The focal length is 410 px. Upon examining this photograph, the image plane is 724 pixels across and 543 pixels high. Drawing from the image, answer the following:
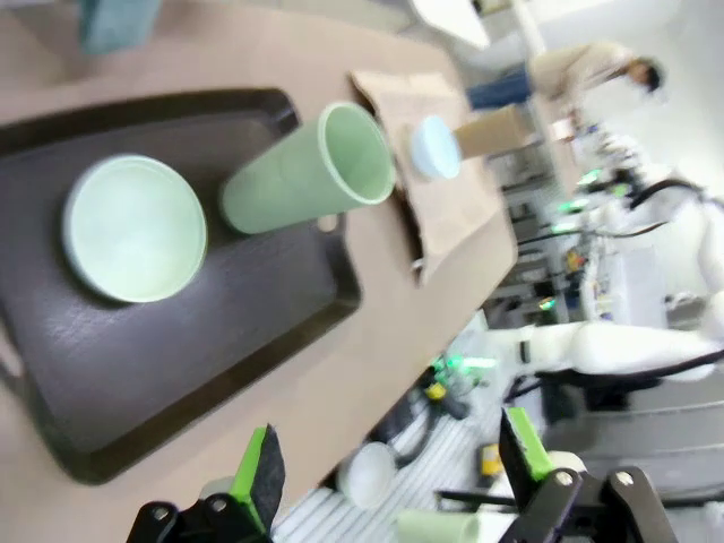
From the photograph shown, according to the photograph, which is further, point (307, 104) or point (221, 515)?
point (307, 104)

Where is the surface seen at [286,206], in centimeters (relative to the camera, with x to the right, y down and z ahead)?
(-6.4, -6.1, 34.2)

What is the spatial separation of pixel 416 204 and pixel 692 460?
11.191ft

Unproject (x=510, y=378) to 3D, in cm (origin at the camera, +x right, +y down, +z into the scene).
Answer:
(37.7, 25.4, 97.5)

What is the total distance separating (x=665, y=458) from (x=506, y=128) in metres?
3.29

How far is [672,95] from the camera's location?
309.9cm

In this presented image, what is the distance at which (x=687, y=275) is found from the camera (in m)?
3.09

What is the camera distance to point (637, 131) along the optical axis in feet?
11.46

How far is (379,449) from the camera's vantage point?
0.66 m

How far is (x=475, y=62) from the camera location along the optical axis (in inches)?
134.85

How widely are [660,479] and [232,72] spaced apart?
11.863 ft

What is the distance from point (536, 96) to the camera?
199.0 centimetres

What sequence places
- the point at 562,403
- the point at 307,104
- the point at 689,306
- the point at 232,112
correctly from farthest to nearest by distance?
the point at 689,306 → the point at 562,403 → the point at 307,104 → the point at 232,112

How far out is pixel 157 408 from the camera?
31.6 cm

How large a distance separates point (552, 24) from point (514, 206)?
228.8 cm

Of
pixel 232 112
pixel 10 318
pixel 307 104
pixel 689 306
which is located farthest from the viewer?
pixel 689 306

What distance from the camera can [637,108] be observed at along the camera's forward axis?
133.94 inches

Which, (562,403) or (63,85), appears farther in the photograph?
(562,403)

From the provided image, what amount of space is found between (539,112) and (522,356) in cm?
157.9

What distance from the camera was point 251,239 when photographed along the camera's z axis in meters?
0.42

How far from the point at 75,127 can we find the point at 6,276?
0.14 meters

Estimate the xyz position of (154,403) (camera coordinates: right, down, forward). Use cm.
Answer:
(-18.0, 10.9, 31.5)

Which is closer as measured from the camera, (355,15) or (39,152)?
(39,152)
